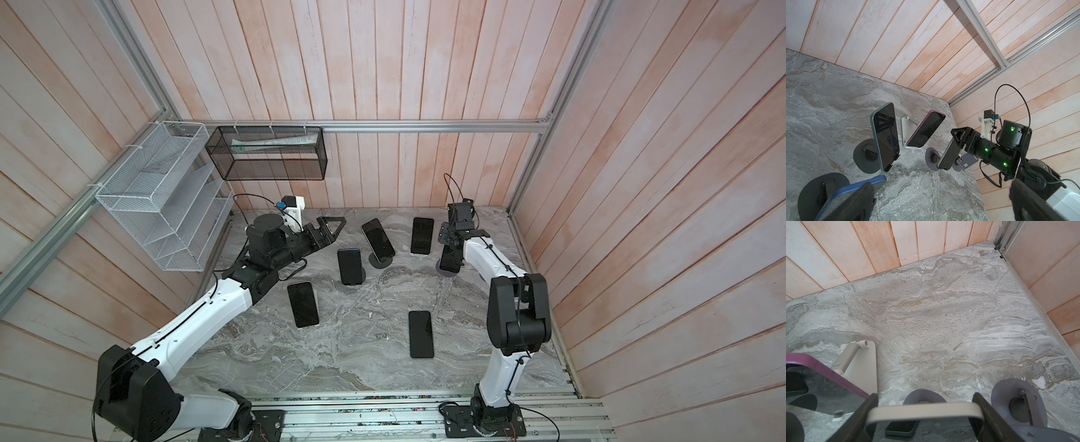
Looking at this frame, should the TCP go left to align with the black stand at (809, 195)?
A: No
B: Yes
Answer: B
Robot self-check: advance 200 millimetres in gripper direction; still short of the black stand at (809, 195)?
A: Yes
B: No
Answer: B
How big a vertical shift, in the end effector's frame, aims the gripper at the black stand at (809, 195)?
A: up 161 millimetres
B: down 161 millimetres
Answer: B
